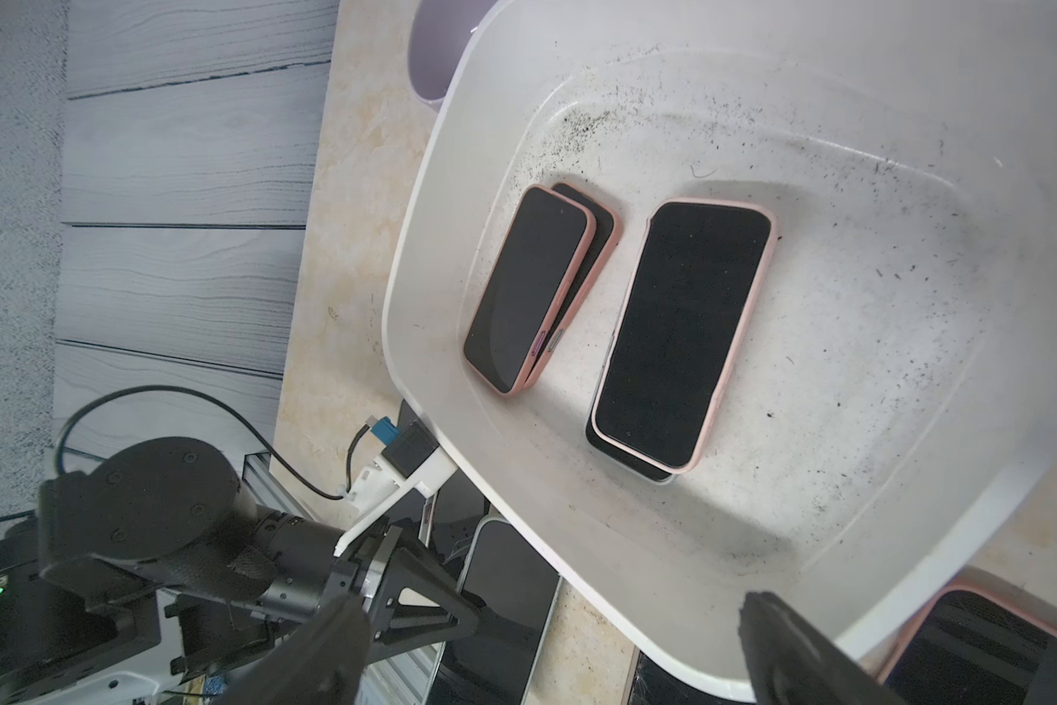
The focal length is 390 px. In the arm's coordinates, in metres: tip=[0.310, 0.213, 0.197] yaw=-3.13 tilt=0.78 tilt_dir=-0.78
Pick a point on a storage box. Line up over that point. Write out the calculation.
Storage box: at (915, 122)
Going straight down, the gripper lands at: (727, 476)
Error right in the image: about 0.092 m
Error up in the image: about 0.173 m
Image right, in the arm's axes = (cos(yaw), sin(yaw)) = (cos(-3.13), sin(-3.13)) = (-1.000, -0.012)
Image up, in the arm's axes = (-sin(yaw), cos(yaw)) = (0.012, -1.000)
Move = error right * image right + error up * image up = 0.092 * (-1.000, -0.012) + 0.173 * (0.012, -1.000) = (-0.090, -0.174) m
Target = tip + move = (0.310, 0.213) + (-0.090, -0.174) = (0.220, 0.039) m
Distance to move = sqrt((-0.090)^2 + (-0.174)^2) = 0.196 m
Already lined up (within 0.02 m)? 0.196 >= 0.02, so no
